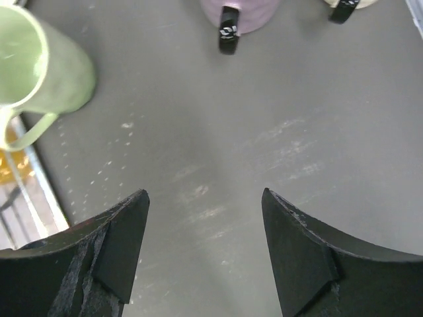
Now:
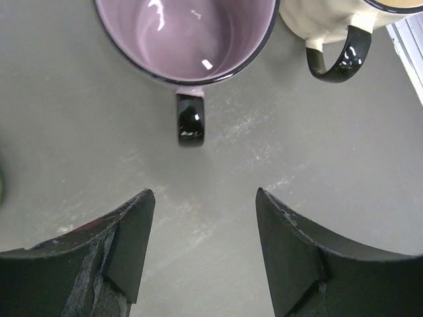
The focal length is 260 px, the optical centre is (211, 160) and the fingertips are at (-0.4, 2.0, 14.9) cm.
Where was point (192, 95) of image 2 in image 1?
[234, 8]
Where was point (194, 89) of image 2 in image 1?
[236, 3]
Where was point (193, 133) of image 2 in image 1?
[231, 37]
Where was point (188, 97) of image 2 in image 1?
[230, 11]
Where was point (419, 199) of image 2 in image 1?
out of view
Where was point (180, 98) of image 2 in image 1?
[224, 10]
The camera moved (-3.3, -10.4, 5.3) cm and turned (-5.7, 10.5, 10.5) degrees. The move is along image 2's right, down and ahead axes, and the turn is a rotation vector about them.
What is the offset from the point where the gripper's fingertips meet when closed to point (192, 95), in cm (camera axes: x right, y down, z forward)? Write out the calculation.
Same point in image 1: (234, 8)
Lens distortion: small
Corrected for the turn = (234, 8) rotated by (5.7, -10.5, -10.5) degrees = (153, -28)
Disparity in y = -28 − 95 = -123 px
Pixels from centre = -28 − 160 = -188 px
Depth = (focal length × move down − pixels from centre × move ahead) ÷ disparity = (260 × (-10.4) − (-188) × 5.3) ÷ (-123) = (-2704 − (-996.4)) ÷ (-123) = -1707.6 ÷ (-123) = 13.9 cm
Right of the camera = (x − centre x) × depth ÷ focal length = (192 − 211) × 13.9 ÷ 260 = -1.0 cm
Down from the camera = (y − centre y) × depth ÷ focal length = (95 − 160) × 13.9 ÷ 260 = -3.5 cm
Offset = (right, down, depth) − fingertips = (-1.0, -3.5, 13.9) − (-0.4, 2.0, 14.9) = (-0.6, -5.5, -1.0) cm
Is that point where the fingertips would close? no
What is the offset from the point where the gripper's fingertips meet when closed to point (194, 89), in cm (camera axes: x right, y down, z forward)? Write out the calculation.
Same point in image 1: (236, 3)
Lens distortion: small
Corrected for the turn = (236, 3) rotated by (5.7, -10.5, -10.5) degrees = (155, -34)
Disparity in y = -34 − 89 = -123 px
Pixels from centre = -34 − 160 = -194 px
Depth = (focal length × move down − pixels from centre × move ahead) ÷ disparity = (260 × (-10.4) − (-194) × 5.3) ÷ (-123) = (-2704 − (-1028.2)) ÷ (-123) = -1675.8 ÷ (-123) = 13.6 cm
Right of the camera = (x − centre x) × depth ÷ focal length = (194 − 211) × 13.6 ÷ 260 = -0.9 cm
Down from the camera = (y − centre y) × depth ÷ focal length = (89 − 160) × 13.6 ÷ 260 = -3.7 cm
Offset = (right, down, depth) − fingertips = (-0.9, -3.7, 13.6) − (-0.4, 2.0, 14.9) = (-0.5, -5.7, -1.3) cm
Is that point where the fingertips would close? no
